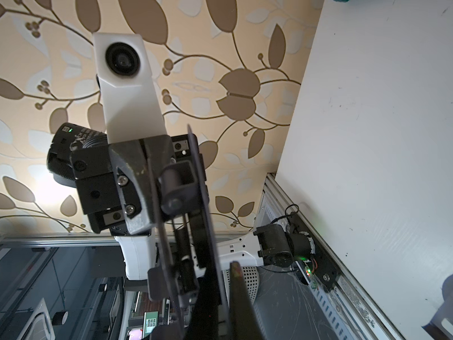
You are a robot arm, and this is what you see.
Does the stand at (183,205) appear on the left or right relative to the tool tip? Reply in plain English. Answer: Going by the photo, left.
What's the camera's distance to the stand at (183,205), in centimetres? Reply in plain English. Answer: Roughly 7.9 centimeters from the viewpoint.
